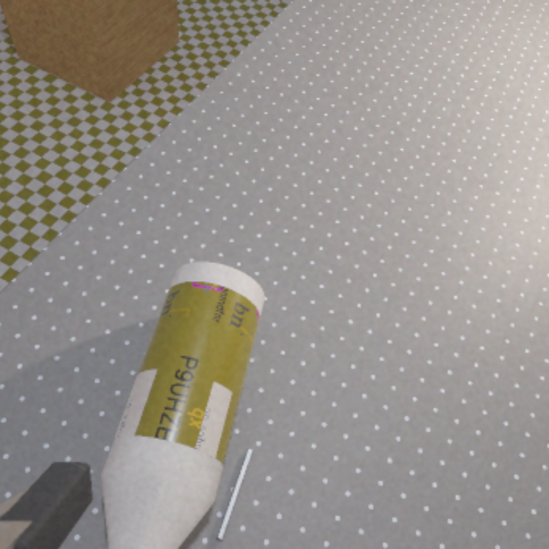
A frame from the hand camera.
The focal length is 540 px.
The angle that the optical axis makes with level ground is 57 deg.
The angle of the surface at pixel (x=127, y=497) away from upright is 55 deg.
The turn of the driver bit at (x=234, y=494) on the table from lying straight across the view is 72 deg.
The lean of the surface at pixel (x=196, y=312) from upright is 82 deg.
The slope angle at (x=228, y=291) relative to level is 19 deg.
